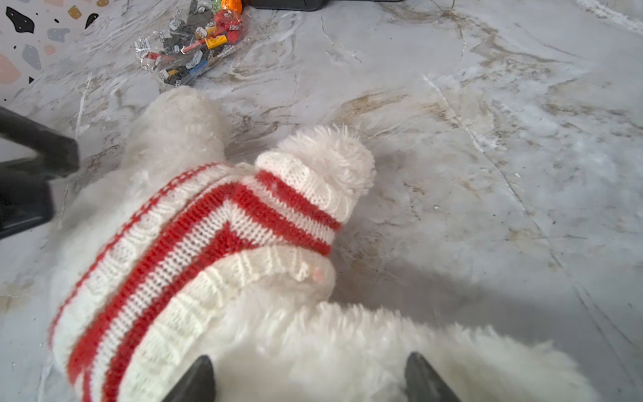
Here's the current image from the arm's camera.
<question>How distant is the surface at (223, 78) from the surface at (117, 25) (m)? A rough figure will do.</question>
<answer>0.34 m</answer>
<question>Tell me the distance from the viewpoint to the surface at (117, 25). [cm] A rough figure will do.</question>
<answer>52 cm</answer>
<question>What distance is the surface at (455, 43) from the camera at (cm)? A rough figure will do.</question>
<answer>27 cm</answer>
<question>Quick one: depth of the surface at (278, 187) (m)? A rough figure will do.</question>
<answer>0.12 m</answer>
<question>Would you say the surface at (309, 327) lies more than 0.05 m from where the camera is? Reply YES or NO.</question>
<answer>YES</answer>
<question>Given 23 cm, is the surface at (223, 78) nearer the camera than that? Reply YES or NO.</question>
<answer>NO</answer>
